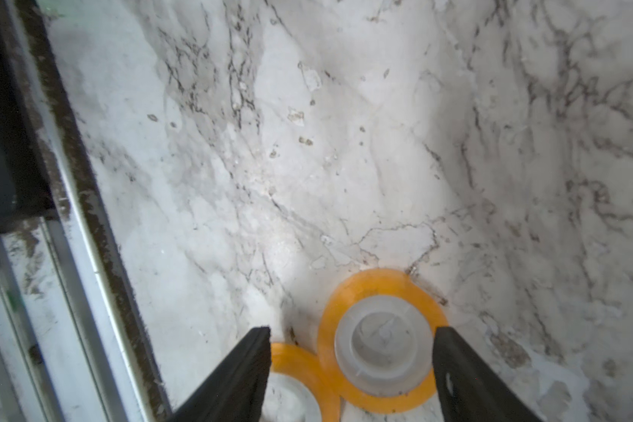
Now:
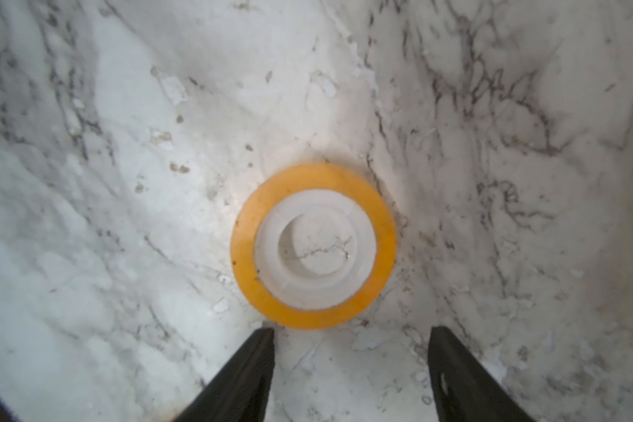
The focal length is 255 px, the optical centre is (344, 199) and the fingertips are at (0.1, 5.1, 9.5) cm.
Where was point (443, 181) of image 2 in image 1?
[532, 175]
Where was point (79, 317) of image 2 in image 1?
[209, 254]
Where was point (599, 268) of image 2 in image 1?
out of view
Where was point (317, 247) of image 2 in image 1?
[408, 222]
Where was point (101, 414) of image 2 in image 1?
[208, 342]
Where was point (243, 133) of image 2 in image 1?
[359, 116]
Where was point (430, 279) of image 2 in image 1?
[512, 269]
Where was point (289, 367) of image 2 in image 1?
[368, 332]
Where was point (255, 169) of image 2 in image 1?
[365, 147]
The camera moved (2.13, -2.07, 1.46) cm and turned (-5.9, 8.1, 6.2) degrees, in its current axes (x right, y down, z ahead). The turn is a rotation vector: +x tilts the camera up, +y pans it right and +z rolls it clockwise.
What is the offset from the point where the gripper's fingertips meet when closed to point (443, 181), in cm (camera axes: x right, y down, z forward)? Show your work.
Match in image 1: (532, 175)
Lens distortion: small
With the camera's turn undone = (532, 175) rotated by (5.9, -8.1, -6.2) degrees = (479, 134)
Shift in y = 134 - 181 = -47 px
Pixels from centre = 134 - 199 = -65 px
Depth = (focal length * move down - pixels from centre * move ahead) / shift = (255 * (-2.07) - (-65) * 1.46) / (-47) = (-527.85 - (-94.9)) / (-47) = -432.95 / (-47) = 9.2 cm
Right of the camera = (x - centre x) * depth / focal length = (443 - 344) * 9.2 / 255 = 3.6 cm
Down from the camera = (y - centre y) * depth / focal length = (181 - 199) * 9.2 / 255 = -0.6 cm
From the fingertips = (right, down, depth) - fingertips = (3.6, -0.6, 9.2) - (0.1, 5.1, 9.5) = (3.5, -5.7, -0.3) cm
Is that point where the fingertips would close? no
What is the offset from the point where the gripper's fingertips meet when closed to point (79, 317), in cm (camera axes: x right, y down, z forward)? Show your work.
Match in image 1: (209, 254)
Lens distortion: small
With the camera's turn undone = (209, 254) rotated by (5.9, -8.1, -6.2) degrees = (168, 248)
Shift in x = 168 - 79 = 89 px
Pixels from centre = 168 - 344 = -176 px
Depth = (focal length * move right - pixels from centre * move ahead) / shift = (255 * 2.13 - (-176) * 1.46) / 89 = (543.15 - (-256.96)) / 89 = 800.11 / 89 = 9.0 cm
Right of the camera ~ -9.4 cm
Down from the camera ~ 3.9 cm
From the fingertips = (right, down, depth) - fingertips = (-9.4, 3.9, 9.0) - (0.1, 5.1, 9.5) = (-9.5, -1.2, -0.5) cm
Is that point where the fingertips would close? no
